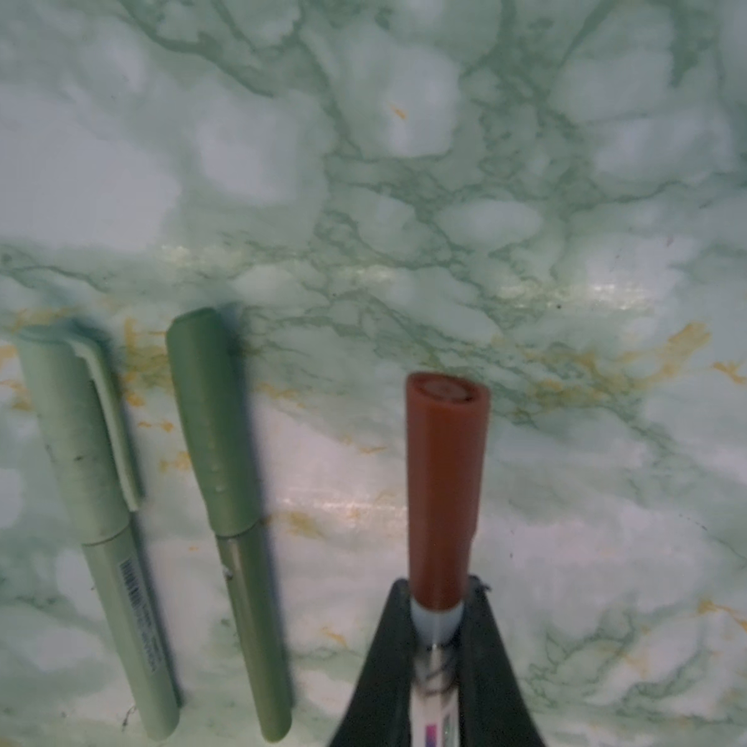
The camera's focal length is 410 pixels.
<question>you're the gripper. is the dark green pen seen at 202,375 less than 1.2 in from your fingertips? Yes or no?</question>
<answer>no</answer>
<question>Along the hand's own axes, what displacement gets it to the pale green pen seen at 69,380?</question>
<answer>left 3.6 in, then up 1.4 in, then forward 1.3 in</answer>
